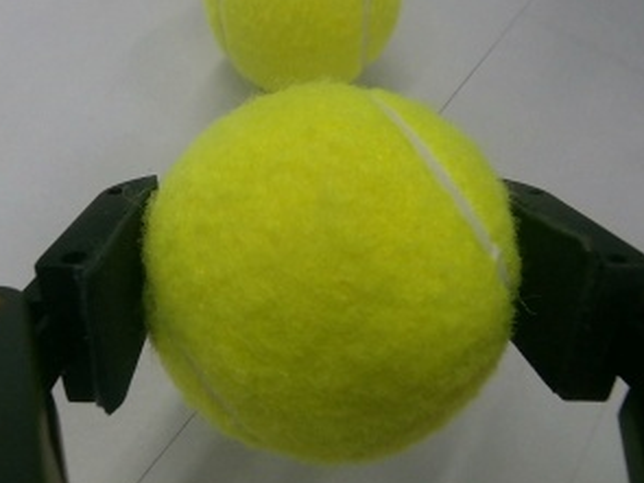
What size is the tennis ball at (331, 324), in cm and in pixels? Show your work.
Actual span ≈ 6.5 cm
Endpoints: (331, 84), (331, 462)
Span in pixels = 462 − 84 = 378 px
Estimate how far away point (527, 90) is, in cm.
18.8
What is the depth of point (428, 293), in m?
0.071
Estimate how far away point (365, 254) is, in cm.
6.9
